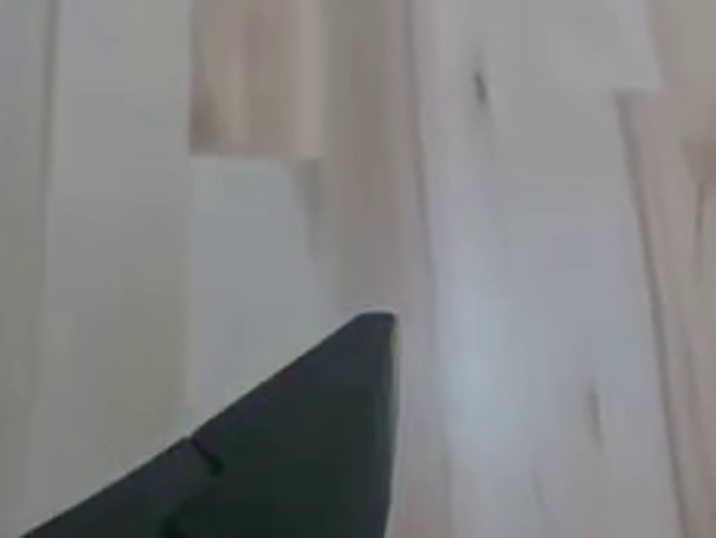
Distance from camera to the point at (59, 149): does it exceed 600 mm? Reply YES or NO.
NO.
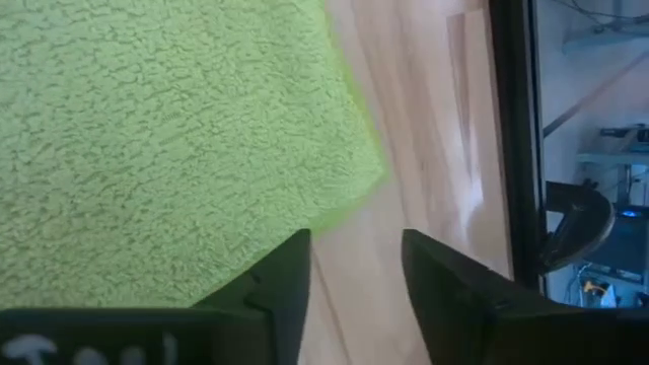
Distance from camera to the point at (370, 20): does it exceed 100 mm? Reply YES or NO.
YES.
